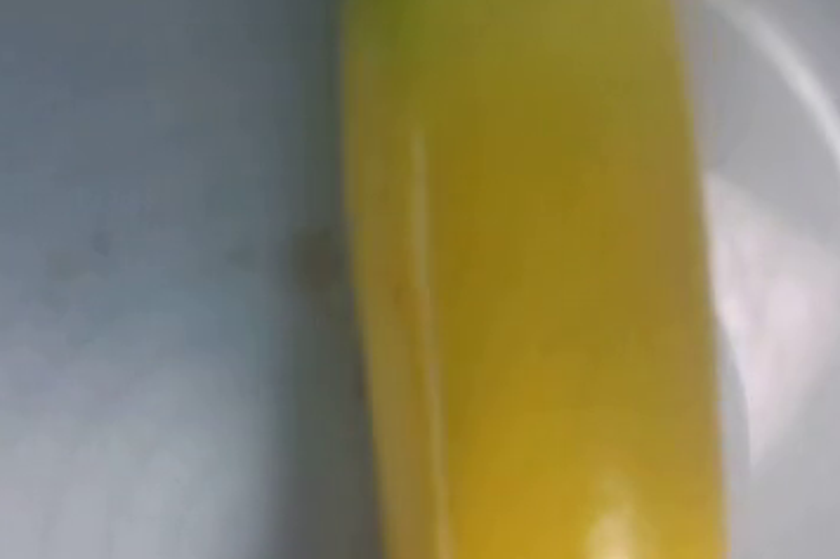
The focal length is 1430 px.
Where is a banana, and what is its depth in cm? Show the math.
Pixel: (522, 171)
Endpoints: (370, 398), (712, 406)
Size in pixels = √((712 - 370)² + (406 - 398)²) = 342 px
Actual size ≈ 3.6 cm
Distance = focal length · actual size / size in pixels = 1430 · 3.6 / 342 = 15.1 cm
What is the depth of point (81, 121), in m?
0.149
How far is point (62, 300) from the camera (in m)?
0.156
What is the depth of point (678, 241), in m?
0.146
